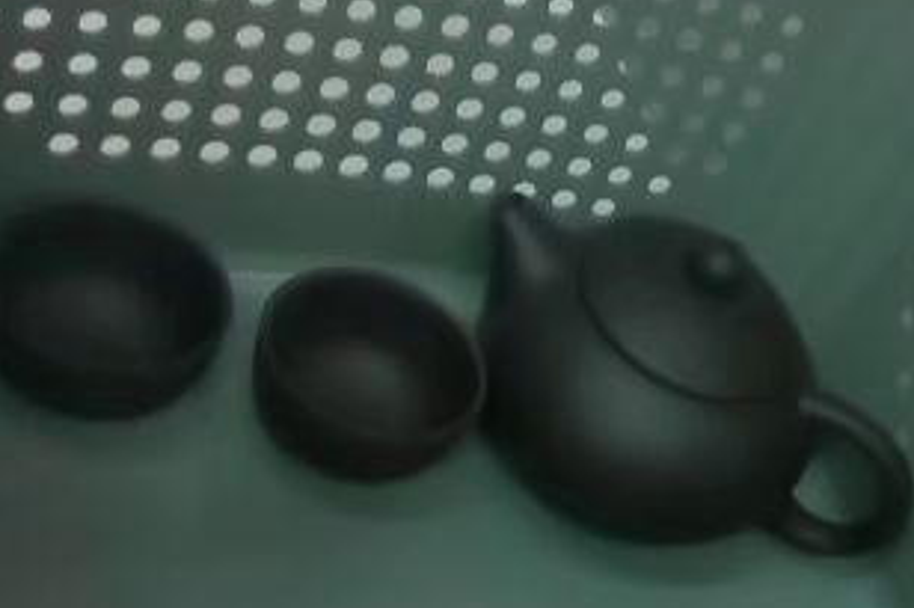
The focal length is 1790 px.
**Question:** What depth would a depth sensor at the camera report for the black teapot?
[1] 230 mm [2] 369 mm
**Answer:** 2

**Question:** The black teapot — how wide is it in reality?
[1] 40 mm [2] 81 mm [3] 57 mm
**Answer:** 2

